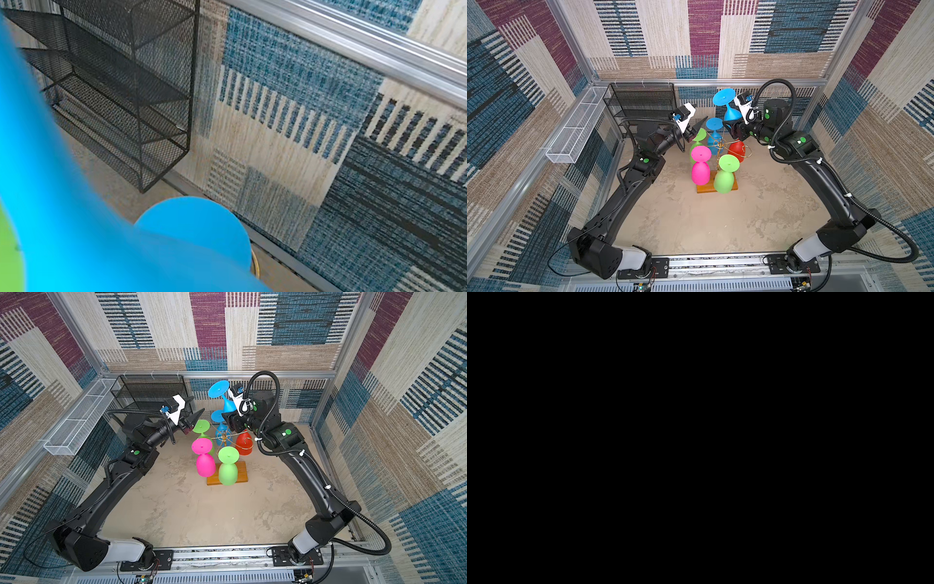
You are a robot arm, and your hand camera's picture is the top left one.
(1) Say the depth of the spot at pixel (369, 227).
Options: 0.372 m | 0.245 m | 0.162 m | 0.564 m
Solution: 0.564 m
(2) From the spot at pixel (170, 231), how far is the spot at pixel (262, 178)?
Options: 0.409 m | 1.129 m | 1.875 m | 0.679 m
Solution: 0.409 m
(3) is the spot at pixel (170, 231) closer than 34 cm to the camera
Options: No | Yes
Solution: Yes
